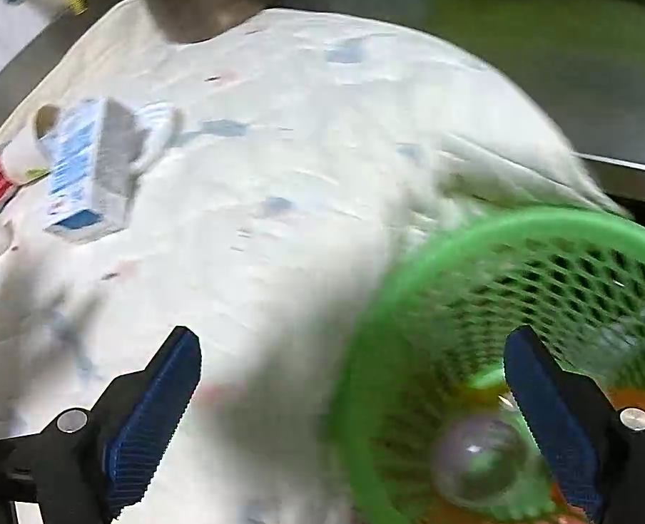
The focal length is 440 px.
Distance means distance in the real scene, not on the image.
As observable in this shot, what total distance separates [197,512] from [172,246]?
17.5 centimetres

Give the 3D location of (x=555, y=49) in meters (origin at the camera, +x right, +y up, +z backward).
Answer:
(0.187, 0.167, -0.286)

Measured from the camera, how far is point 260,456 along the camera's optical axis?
209 millimetres

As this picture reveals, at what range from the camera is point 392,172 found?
26.5 centimetres

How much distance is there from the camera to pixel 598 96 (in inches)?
9.78

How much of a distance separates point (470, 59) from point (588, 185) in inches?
5.21

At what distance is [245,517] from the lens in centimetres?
20.0

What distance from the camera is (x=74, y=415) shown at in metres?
0.08

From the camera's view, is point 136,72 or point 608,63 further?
point 136,72

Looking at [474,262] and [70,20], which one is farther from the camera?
[70,20]

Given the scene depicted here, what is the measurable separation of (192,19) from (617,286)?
20.30 inches

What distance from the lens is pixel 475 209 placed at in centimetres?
30.7

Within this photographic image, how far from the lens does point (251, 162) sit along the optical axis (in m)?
0.31

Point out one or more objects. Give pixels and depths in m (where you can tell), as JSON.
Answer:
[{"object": "carton", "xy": [90, 172], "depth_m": 0.290}, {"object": "green mesh basket", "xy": [621, 314]}, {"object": "steel counter", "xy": [600, 65], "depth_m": 0.263}]

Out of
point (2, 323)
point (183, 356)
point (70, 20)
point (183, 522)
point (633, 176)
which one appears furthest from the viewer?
point (70, 20)

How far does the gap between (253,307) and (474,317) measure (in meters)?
0.21

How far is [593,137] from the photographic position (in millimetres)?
235

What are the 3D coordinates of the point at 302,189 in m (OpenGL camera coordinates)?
(-0.013, 0.046, -0.276)
